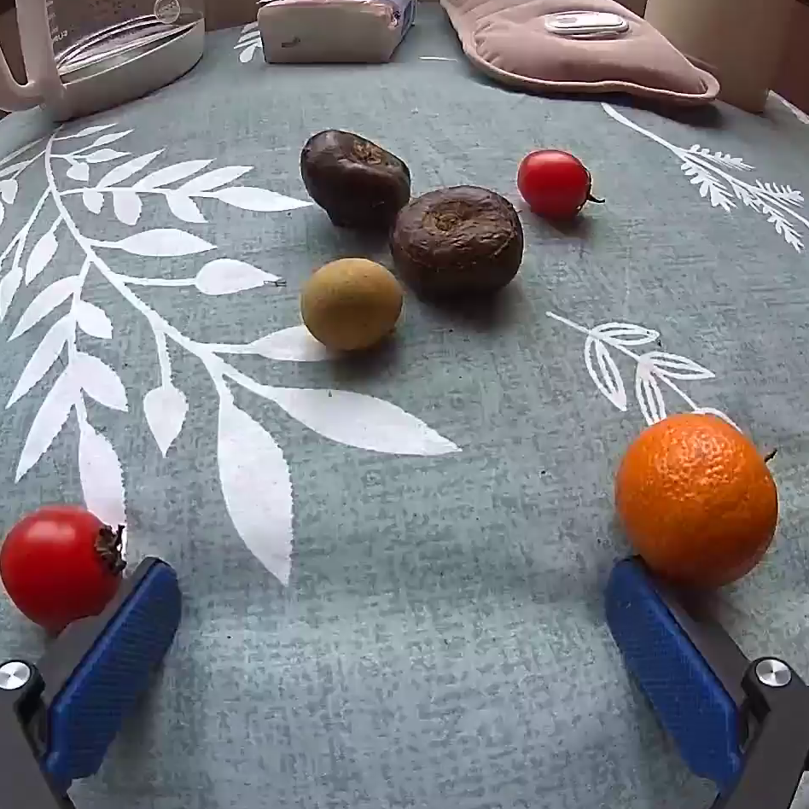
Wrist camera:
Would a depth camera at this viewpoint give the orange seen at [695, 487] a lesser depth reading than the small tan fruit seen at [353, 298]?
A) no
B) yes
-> B
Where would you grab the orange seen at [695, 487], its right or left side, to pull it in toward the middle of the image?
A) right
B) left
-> B
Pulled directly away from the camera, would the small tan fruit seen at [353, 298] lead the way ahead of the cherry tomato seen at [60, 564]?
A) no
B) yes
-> B
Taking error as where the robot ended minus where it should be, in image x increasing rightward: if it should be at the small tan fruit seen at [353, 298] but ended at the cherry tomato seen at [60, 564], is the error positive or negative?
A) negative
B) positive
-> A
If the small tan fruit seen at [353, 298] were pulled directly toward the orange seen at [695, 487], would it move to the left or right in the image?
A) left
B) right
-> B
